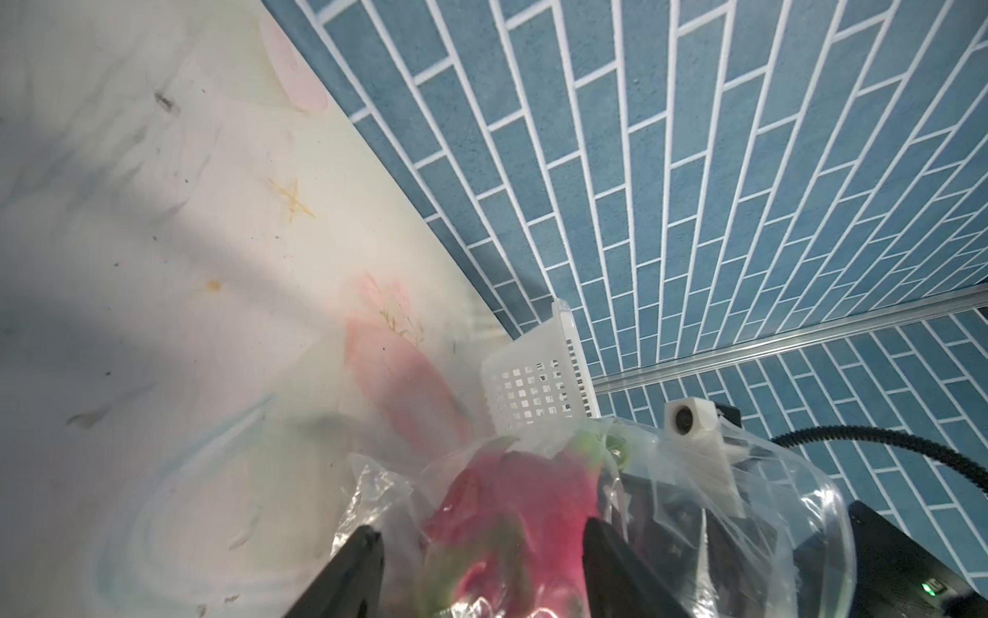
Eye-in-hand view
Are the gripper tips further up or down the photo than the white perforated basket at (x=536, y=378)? Down.
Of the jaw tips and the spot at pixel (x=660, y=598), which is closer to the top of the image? The jaw tips.
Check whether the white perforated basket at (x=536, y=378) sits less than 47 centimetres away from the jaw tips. Yes.
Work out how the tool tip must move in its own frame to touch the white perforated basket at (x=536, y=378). Right: 5.4 centimetres, down: 10.9 centimetres, forward: 22.7 centimetres.
